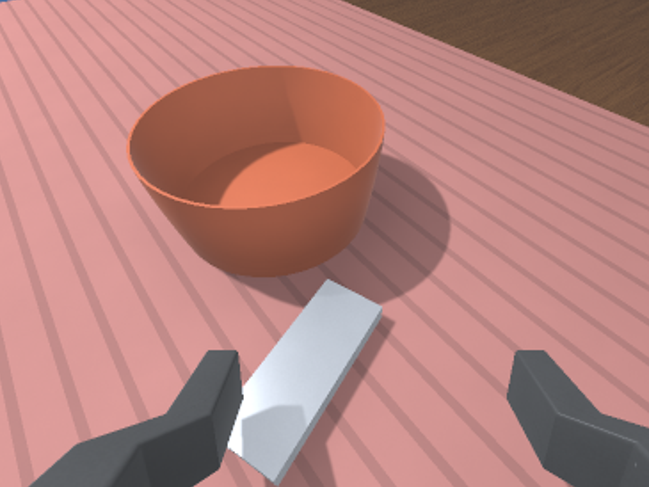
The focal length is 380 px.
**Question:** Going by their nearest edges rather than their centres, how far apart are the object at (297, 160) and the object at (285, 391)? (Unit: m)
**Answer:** Roughly 0.013 m

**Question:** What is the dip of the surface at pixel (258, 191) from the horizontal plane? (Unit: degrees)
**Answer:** Roughly 0 degrees

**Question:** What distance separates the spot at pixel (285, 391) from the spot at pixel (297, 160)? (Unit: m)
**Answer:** Roughly 0.137 m

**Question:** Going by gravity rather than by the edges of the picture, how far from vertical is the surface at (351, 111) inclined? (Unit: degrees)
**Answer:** Roughly 6 degrees

